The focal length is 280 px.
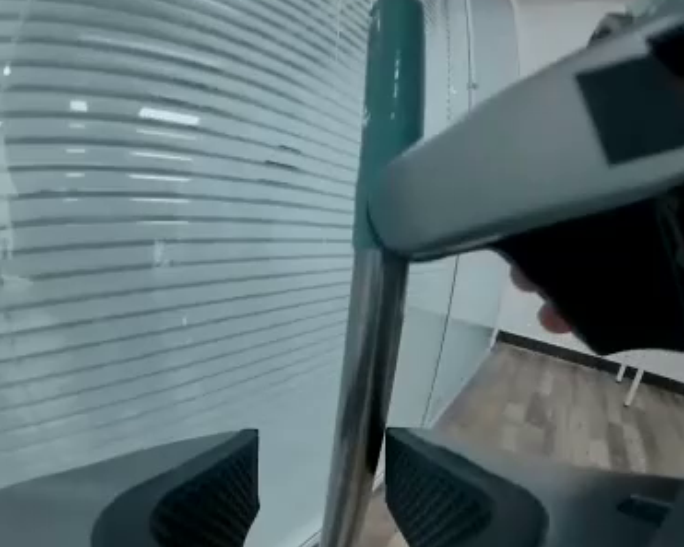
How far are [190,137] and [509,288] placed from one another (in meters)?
2.011

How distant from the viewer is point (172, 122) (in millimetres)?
226

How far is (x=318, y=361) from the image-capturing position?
0.424 metres

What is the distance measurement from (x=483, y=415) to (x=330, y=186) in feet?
3.825

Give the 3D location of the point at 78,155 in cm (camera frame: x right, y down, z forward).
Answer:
(-21.7, -10.4, 16.9)

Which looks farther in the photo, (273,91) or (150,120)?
(273,91)

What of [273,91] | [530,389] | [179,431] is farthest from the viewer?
[530,389]

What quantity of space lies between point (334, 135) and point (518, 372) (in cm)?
168.6

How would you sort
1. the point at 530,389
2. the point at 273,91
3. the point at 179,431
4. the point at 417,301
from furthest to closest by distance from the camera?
the point at 530,389, the point at 417,301, the point at 273,91, the point at 179,431

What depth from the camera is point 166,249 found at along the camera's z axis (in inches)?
9.59

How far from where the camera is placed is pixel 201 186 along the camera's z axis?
0.261 metres

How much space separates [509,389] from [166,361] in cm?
154.5

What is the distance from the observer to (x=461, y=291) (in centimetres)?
93.8

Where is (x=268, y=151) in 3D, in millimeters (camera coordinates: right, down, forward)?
(-86, -146, 312)

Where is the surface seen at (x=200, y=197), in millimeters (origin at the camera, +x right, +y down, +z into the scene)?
(-144, -80, 262)

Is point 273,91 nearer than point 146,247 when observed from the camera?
No

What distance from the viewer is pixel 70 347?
0.176m

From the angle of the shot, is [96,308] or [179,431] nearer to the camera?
[96,308]

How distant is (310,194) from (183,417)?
32.1 centimetres

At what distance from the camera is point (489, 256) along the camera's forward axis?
3.880 ft

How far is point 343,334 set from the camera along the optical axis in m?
0.461

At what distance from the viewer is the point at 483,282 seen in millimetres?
1184

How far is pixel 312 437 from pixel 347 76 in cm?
59.8
